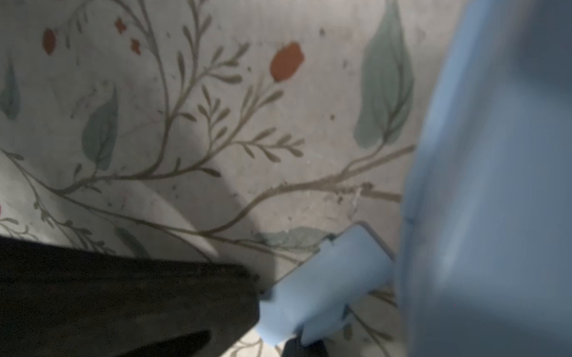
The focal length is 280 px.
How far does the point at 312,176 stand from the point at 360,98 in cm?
2.3

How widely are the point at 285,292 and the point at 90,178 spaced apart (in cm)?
8.6

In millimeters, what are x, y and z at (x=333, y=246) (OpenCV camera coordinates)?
(14, 19, 79)

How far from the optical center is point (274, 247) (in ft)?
0.290

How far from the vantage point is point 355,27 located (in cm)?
6.1

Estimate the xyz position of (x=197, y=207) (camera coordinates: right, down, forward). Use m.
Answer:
(-0.029, 0.009, 0.096)

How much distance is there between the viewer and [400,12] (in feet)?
0.187

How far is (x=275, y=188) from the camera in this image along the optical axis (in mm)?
82

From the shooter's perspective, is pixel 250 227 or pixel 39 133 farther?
pixel 39 133

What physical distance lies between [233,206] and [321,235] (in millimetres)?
30

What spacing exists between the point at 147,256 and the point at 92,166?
1.48 inches

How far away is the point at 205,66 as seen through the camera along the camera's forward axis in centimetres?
7.9

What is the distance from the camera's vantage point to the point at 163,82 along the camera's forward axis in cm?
8.7

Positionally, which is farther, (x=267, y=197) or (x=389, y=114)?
(x=267, y=197)

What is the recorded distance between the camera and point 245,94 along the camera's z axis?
3.03 inches

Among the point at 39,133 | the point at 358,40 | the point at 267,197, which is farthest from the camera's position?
the point at 39,133

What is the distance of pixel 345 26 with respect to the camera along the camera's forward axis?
6.2cm

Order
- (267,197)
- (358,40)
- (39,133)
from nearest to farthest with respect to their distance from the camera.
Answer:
(358,40) < (267,197) < (39,133)

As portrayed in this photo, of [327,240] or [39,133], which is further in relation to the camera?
[39,133]

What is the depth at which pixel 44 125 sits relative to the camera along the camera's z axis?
0.380 ft

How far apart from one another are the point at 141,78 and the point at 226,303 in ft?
0.221

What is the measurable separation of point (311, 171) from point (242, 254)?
0.039 metres

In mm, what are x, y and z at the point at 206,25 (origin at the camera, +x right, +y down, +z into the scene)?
(-20, -36, 76)
